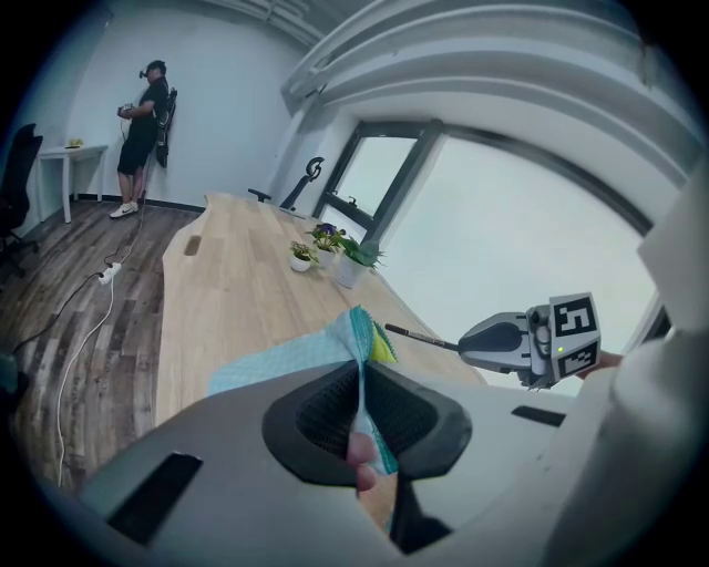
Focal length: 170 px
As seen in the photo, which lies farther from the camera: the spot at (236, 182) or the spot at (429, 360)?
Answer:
The farther one is the spot at (236, 182).
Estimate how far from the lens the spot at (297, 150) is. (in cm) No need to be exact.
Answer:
The spot at (297, 150) sits about 174 cm away.
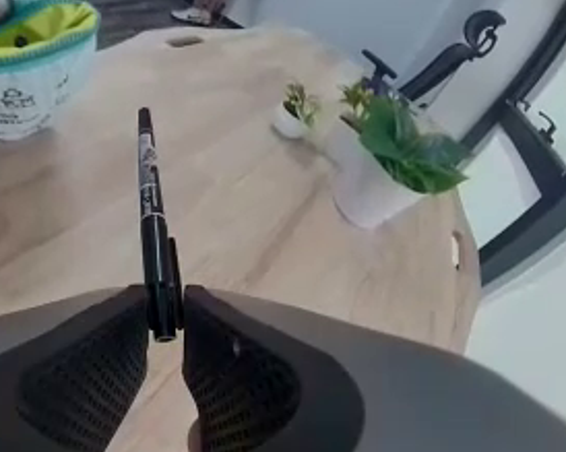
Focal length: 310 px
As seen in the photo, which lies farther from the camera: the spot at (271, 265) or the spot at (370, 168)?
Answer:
The farther one is the spot at (370, 168).
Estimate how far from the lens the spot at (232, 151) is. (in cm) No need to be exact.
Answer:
The spot at (232, 151) sits about 42 cm away.
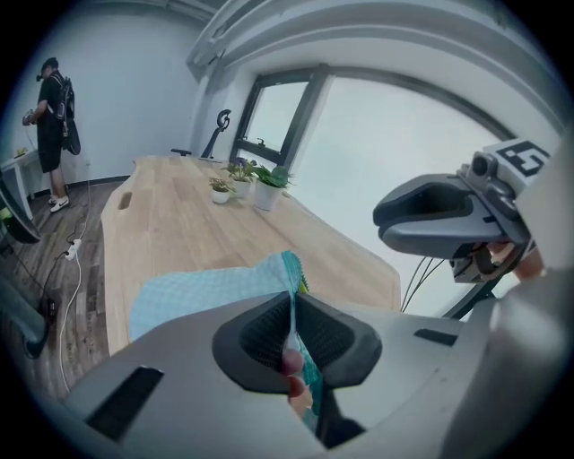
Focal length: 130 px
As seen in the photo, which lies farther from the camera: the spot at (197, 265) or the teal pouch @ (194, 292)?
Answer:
The farther one is the spot at (197, 265).
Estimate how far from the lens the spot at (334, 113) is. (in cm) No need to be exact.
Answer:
The spot at (334, 113) sits about 81 cm away.
